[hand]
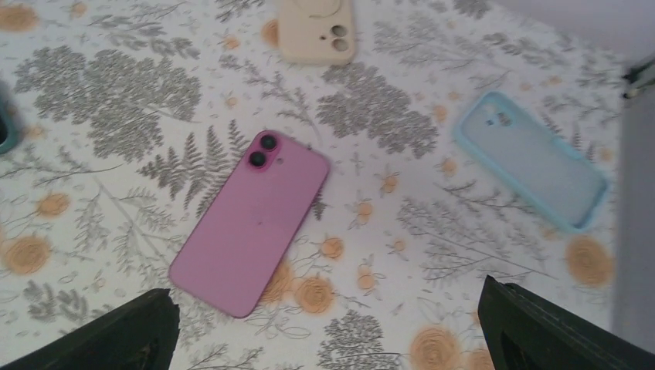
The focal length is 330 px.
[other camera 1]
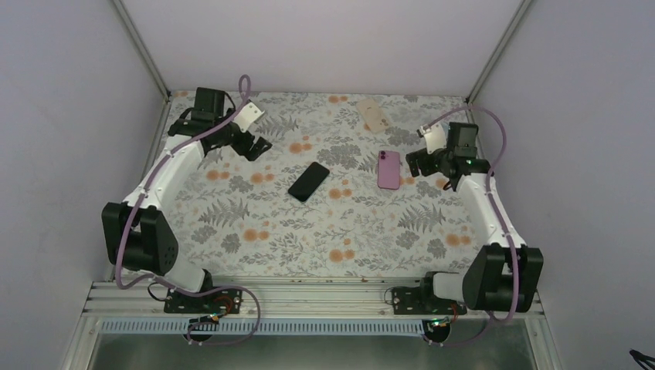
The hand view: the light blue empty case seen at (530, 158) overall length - 154 mm
